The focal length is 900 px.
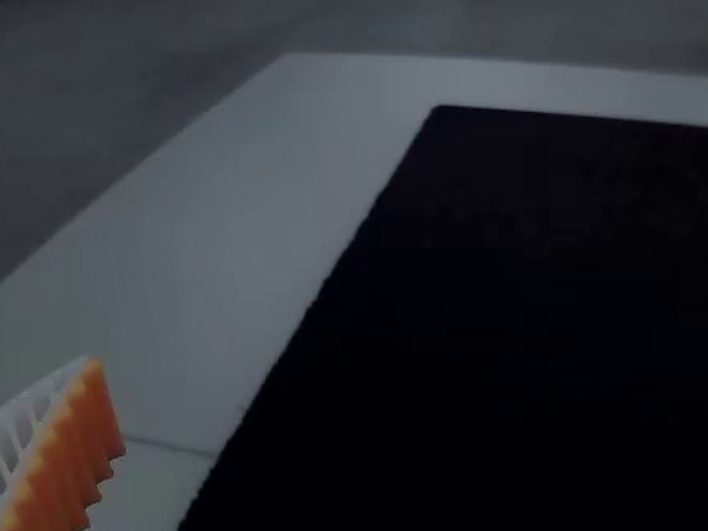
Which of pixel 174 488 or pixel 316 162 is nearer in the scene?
pixel 174 488

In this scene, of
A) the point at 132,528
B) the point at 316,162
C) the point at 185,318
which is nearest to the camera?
the point at 132,528

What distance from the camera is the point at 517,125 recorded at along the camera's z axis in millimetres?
845

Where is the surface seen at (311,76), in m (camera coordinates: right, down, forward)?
(-0.052, -0.220, 1.029)

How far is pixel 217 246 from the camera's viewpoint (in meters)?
0.644

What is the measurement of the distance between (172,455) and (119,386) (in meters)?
0.076

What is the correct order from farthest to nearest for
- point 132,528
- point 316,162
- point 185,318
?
point 316,162 > point 185,318 > point 132,528

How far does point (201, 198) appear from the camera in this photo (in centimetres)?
72.2

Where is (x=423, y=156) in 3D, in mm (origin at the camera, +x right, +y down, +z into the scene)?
(60, -95, 779)

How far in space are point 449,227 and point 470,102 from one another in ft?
1.022

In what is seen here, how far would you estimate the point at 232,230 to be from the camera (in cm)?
66.8

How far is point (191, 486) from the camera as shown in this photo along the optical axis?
0.410 meters

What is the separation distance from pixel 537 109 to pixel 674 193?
241mm

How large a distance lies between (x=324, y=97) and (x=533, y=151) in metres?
0.271

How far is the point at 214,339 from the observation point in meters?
0.533

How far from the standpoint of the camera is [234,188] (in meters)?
0.737

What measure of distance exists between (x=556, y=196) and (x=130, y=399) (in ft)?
1.236

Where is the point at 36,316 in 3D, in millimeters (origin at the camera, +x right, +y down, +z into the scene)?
(-216, 35, 560)

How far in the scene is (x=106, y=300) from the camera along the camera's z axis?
1.893ft

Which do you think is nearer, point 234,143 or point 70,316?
point 70,316

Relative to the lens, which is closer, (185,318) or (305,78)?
(185,318)

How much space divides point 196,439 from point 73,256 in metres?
0.250

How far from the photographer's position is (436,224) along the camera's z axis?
0.654 m
